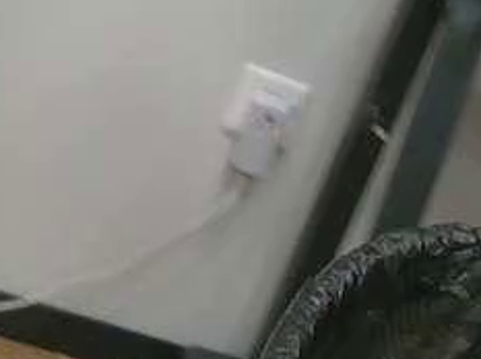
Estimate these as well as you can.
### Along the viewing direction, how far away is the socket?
0.968 m

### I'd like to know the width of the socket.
0.080 m

